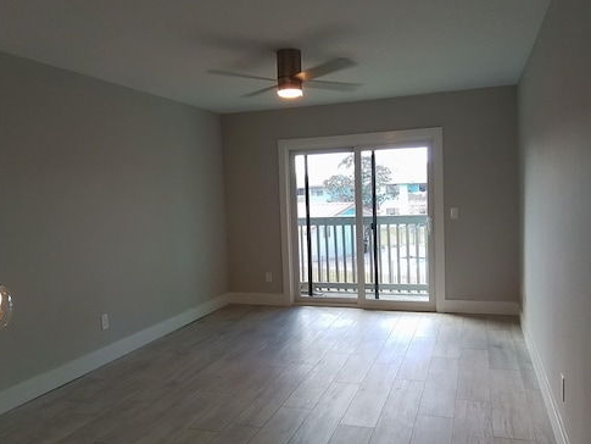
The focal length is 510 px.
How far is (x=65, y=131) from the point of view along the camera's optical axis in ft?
12.5

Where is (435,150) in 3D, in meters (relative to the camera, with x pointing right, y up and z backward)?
(1.48, 0.75, -5.42)

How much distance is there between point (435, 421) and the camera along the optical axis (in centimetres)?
295

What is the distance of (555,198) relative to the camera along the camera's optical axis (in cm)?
279

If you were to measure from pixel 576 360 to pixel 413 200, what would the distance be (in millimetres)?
3503

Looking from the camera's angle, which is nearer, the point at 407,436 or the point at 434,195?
the point at 407,436

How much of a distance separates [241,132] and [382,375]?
350cm

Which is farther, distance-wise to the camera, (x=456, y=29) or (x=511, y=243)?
(x=511, y=243)

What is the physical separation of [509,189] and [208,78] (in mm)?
3167

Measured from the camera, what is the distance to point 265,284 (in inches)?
243

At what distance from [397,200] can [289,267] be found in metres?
1.49

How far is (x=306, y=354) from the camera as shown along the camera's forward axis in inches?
167

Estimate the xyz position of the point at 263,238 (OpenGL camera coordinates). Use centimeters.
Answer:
(-39, -20, -612)

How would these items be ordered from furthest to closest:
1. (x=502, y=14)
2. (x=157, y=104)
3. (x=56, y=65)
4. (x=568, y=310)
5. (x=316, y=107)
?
1. (x=316, y=107)
2. (x=157, y=104)
3. (x=56, y=65)
4. (x=502, y=14)
5. (x=568, y=310)

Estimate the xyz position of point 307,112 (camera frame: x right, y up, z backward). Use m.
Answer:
(0.14, 1.24, -5.82)

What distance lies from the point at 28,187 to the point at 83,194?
1.73 ft

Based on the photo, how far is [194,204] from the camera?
5.56m

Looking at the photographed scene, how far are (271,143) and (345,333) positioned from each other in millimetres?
2445

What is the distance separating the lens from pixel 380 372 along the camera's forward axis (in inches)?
148

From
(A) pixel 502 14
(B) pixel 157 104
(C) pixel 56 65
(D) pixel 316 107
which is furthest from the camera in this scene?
(D) pixel 316 107

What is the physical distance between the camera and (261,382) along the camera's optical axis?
3.63 metres

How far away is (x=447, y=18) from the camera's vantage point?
3.07 meters

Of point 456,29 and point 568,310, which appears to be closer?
point 568,310
